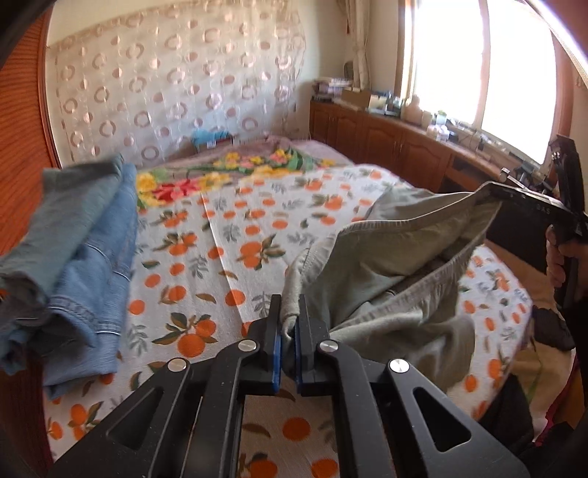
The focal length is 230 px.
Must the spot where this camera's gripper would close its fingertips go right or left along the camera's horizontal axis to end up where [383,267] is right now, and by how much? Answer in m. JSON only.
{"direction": "right", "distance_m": 0.072}

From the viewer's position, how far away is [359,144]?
5.228ft

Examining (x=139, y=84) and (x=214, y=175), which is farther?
(x=139, y=84)

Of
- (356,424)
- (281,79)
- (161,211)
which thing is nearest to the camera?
(356,424)

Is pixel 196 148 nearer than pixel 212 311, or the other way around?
pixel 212 311

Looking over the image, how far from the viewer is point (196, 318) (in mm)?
198

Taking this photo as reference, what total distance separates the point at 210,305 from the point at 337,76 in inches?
97.07

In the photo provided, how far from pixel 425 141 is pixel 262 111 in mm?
1370

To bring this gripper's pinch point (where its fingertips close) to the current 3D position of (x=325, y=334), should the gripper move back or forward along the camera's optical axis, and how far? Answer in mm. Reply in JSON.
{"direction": "back", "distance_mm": 42}

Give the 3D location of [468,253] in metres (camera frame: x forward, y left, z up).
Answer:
(0.162, -0.166, -0.005)

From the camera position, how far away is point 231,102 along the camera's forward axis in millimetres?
1590

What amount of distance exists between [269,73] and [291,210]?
1.890 meters

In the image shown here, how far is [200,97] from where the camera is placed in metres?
1.447

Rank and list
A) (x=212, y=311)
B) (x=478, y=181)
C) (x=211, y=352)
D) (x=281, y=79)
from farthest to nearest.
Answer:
(x=281, y=79) → (x=478, y=181) → (x=212, y=311) → (x=211, y=352)

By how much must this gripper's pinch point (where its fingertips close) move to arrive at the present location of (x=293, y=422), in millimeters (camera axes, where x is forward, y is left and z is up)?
(2, -4, -95)

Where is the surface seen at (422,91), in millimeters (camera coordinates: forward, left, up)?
(1293, -1094, 1282)

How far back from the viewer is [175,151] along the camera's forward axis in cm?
161.8

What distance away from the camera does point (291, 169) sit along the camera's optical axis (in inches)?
41.49

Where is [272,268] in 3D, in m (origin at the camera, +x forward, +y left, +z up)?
(0.250, 0.018, -0.023)

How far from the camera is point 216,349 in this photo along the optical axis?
0.177 m

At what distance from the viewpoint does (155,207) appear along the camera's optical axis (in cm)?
33.8

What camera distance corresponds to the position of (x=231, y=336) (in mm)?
187

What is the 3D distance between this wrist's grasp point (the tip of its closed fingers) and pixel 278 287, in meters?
0.100

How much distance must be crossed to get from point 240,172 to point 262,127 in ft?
3.669

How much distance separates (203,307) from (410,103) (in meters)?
1.843

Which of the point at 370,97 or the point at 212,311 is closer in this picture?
the point at 212,311

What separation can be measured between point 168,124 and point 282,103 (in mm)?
1019
